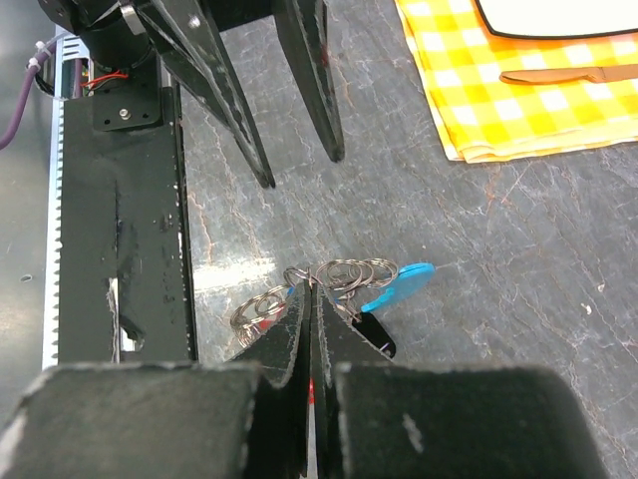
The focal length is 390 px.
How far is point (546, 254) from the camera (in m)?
0.363
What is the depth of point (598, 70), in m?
0.421
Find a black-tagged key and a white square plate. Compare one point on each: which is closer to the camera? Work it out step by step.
Black-tagged key: pixel (369, 326), depth ~ 33.6 cm
White square plate: pixel (523, 19), depth ~ 43.4 cm
Compare the depths: 33.6 < 43.4
Closer to the camera: black-tagged key
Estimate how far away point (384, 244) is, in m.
0.367
